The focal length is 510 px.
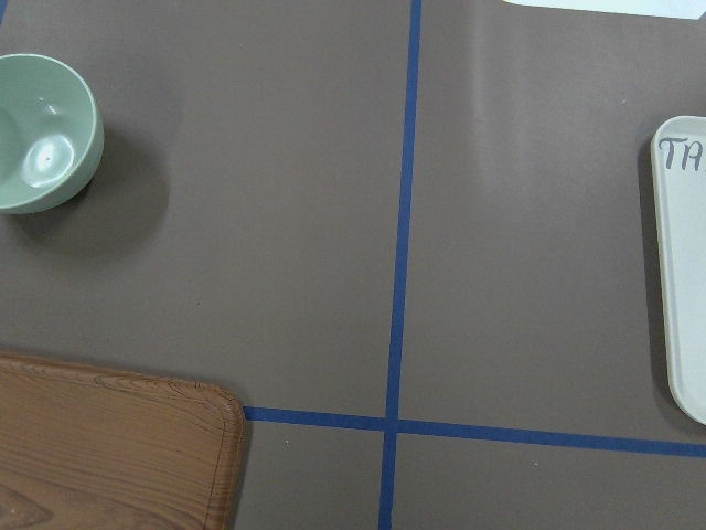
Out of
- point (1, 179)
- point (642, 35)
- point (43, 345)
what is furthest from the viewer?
point (642, 35)

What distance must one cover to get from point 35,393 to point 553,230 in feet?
1.429

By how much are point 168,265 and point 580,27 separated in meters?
0.444

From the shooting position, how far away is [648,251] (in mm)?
434

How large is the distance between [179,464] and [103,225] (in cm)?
20.8

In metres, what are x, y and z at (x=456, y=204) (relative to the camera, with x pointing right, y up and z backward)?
(0.089, 0.055, -0.445)

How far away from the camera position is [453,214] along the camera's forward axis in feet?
1.451

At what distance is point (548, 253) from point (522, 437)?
152mm

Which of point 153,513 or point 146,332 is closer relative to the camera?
point 153,513

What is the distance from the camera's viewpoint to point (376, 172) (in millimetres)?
452

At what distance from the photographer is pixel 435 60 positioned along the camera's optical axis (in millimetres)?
482

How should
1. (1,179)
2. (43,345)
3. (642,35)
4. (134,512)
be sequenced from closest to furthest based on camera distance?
1. (134,512)
2. (43,345)
3. (1,179)
4. (642,35)

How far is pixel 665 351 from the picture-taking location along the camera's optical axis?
1.349ft

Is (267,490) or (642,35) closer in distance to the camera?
(267,490)

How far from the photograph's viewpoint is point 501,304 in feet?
1.385

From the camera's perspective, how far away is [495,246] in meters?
0.435

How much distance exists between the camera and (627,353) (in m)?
0.412

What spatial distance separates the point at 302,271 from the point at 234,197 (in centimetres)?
9.0

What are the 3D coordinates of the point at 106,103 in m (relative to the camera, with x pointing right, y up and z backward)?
(-0.225, 0.150, -0.467)

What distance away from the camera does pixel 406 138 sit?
18.16 inches

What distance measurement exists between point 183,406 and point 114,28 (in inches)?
14.28

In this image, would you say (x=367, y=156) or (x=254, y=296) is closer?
(x=254, y=296)

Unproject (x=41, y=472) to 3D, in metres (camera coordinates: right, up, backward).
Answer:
(-0.230, -0.151, -0.377)
